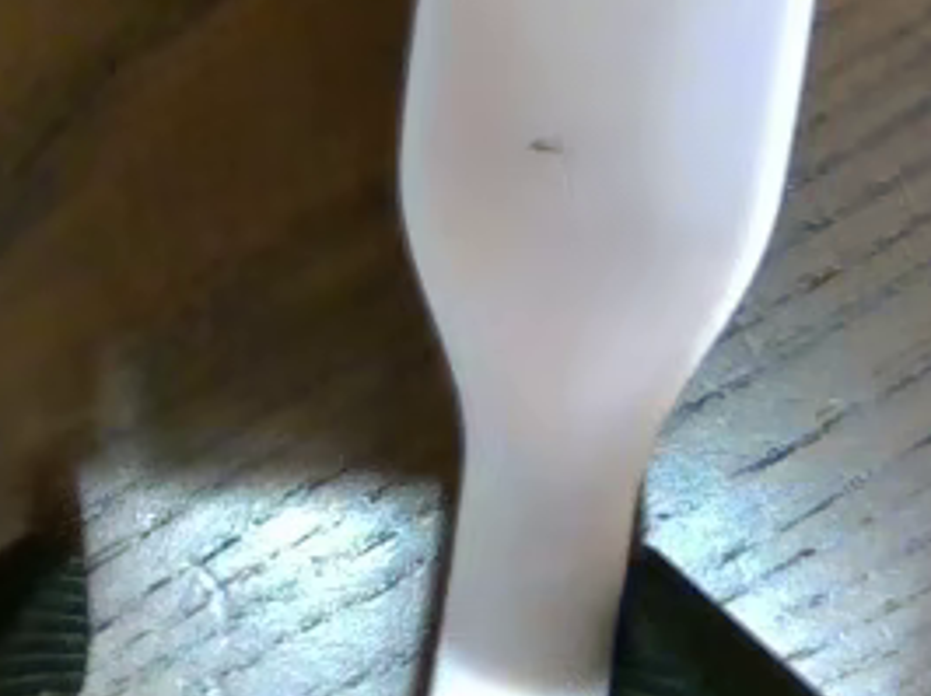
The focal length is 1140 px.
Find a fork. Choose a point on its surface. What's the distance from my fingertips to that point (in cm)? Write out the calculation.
Where the fingertips would meet: at (326, 628), depth: about 9.5 cm
Fork: at (607, 54), depth: about 7.8 cm
Forward = object depth - fingertip depth = 7.8 - 9.5 = -1.7 cm
Right of the fingertips: about 1.9 cm
Down from the fingertips: about -4.6 cm
Straight-line distance = sqrt(forward^2 + right^2 + down^2) = sqrt((-1.7)^2 + 1.9^2 + (-4.6)^2) = 5.3 cm
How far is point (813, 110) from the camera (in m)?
0.08
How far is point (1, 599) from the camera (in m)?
0.09
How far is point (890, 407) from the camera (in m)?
0.09
